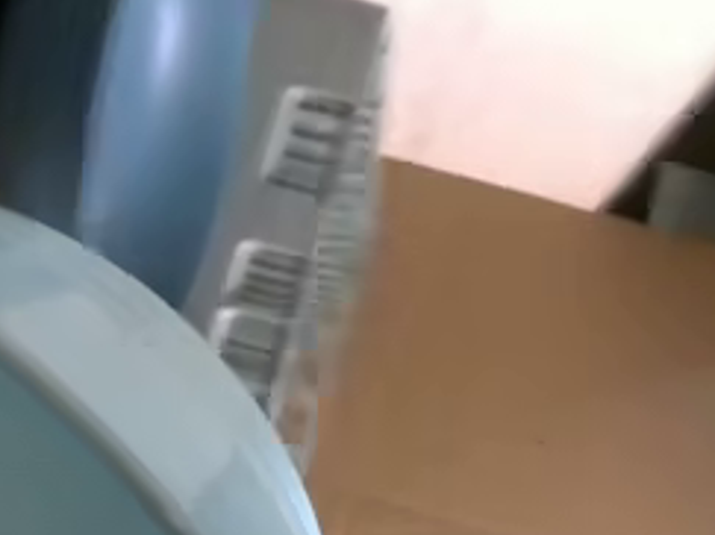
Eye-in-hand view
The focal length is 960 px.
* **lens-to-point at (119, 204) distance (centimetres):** 43.7
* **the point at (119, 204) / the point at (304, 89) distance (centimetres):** 16.9
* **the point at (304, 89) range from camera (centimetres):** 56.8
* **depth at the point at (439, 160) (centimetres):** 119.1
